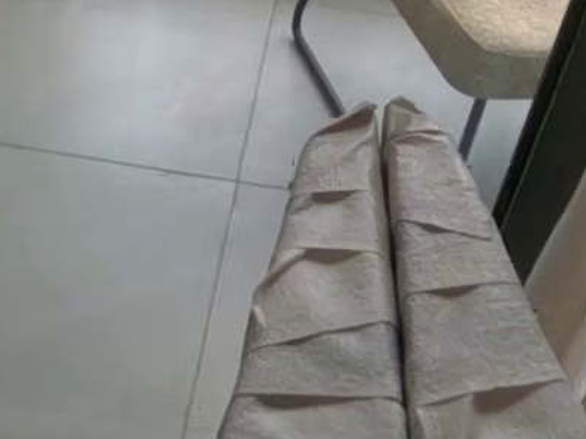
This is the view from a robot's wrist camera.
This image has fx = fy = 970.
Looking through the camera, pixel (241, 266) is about 1.52 meters away.
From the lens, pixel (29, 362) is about 1.37 meters away.
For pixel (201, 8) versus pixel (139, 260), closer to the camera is pixel (139, 260).
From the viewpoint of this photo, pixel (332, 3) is 1.97 meters away.
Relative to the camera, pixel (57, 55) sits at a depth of 1.79 meters.
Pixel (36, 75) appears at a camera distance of 1.75 meters.
